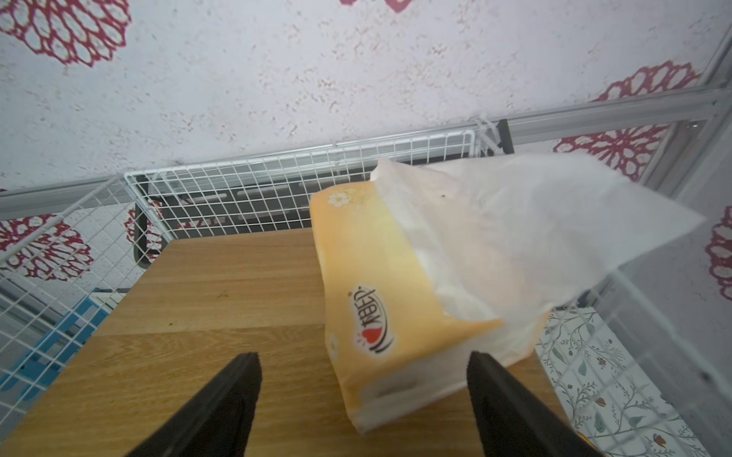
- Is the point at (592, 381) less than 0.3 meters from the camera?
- no
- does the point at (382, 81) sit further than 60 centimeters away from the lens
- no
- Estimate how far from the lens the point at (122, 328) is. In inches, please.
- Around 7.3 inches.
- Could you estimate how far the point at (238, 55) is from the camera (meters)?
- 0.298 meters or so.
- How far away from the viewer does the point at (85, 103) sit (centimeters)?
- Somewhere near 31.9 centimeters.
